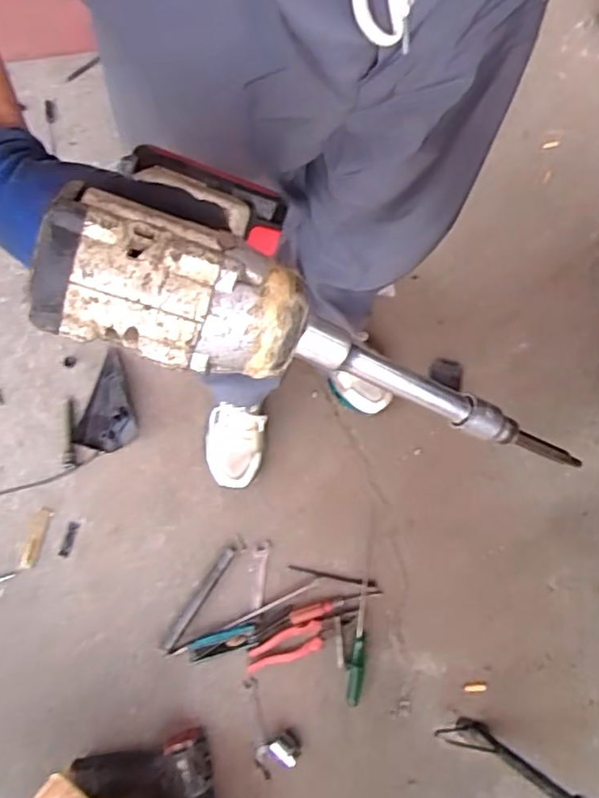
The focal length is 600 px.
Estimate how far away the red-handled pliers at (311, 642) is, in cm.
90.7
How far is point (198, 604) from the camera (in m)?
0.957
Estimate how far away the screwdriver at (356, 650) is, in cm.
93.0
